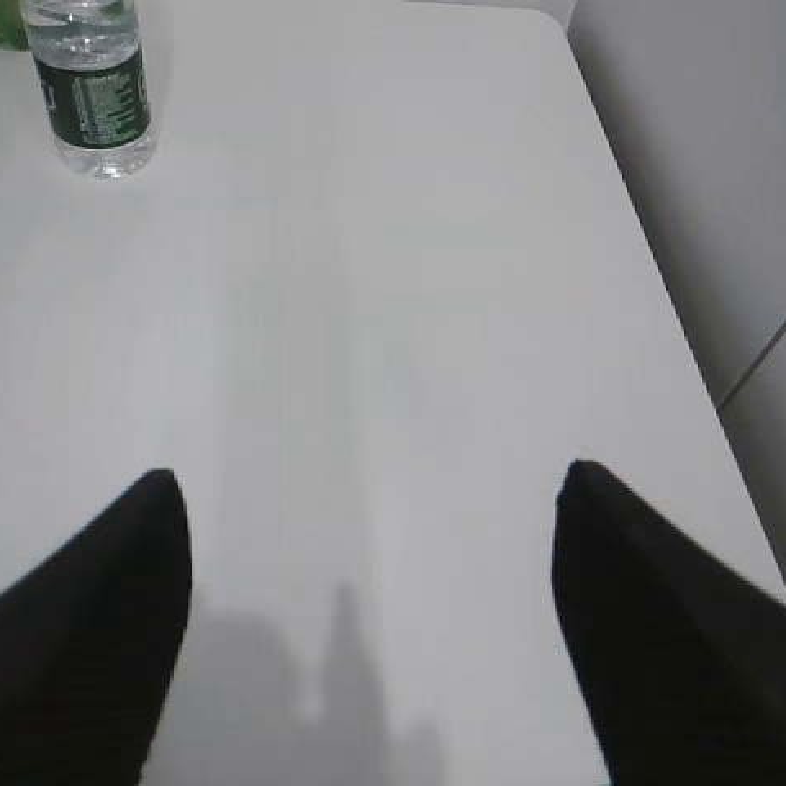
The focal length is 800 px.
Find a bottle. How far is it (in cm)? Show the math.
Pixel: (85, 49)
Endpoints: (43, 93), (145, 78)
Apparent span = sqrt((145 - 43)^2 + (93 - 78)^2) = 103 px
True span: about 5.4 cm
Depth = focal length * true span / apparent span = 800 * 5.4 / 103 = 41.9 cm
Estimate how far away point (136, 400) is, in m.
0.389
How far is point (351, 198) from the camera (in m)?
0.490
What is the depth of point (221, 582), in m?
0.338
